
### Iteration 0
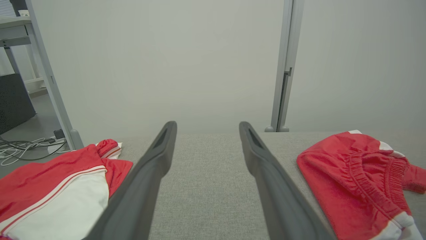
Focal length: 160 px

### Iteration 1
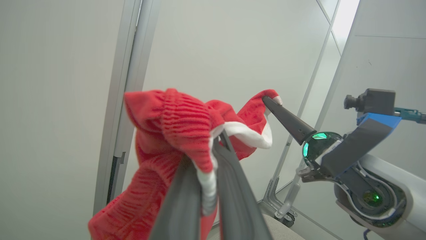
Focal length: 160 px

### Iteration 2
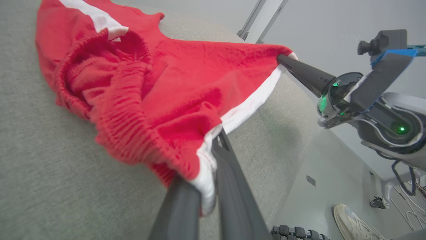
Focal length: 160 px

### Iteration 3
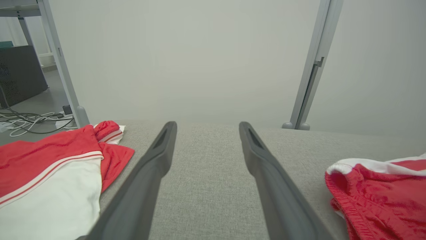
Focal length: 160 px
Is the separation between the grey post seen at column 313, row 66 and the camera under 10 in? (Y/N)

N

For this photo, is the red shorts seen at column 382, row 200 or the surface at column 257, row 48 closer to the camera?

red shorts seen at column 382, row 200

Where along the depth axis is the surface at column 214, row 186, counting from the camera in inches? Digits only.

9

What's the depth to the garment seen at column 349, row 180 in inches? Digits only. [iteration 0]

9

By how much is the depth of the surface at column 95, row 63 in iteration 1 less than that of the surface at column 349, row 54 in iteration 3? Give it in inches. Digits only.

9

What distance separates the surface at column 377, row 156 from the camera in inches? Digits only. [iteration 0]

9

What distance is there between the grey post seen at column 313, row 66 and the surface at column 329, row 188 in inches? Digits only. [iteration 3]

21

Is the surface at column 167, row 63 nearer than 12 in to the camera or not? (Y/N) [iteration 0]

N

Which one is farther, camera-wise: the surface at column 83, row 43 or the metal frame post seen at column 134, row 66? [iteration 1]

metal frame post seen at column 134, row 66

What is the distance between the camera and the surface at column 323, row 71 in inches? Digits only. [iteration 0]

26

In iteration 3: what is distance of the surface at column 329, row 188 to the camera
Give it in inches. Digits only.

7

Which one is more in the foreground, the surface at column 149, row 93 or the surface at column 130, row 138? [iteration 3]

surface at column 130, row 138

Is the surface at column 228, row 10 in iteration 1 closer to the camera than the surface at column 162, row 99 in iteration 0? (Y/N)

Y

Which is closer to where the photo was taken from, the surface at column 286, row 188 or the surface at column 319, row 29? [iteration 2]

surface at column 286, row 188

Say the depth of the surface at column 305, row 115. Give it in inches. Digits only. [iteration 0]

29

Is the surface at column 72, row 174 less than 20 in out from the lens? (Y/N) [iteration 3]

Y

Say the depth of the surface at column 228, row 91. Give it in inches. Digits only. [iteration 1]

22

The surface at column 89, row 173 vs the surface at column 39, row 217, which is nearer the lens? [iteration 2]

surface at column 39, row 217

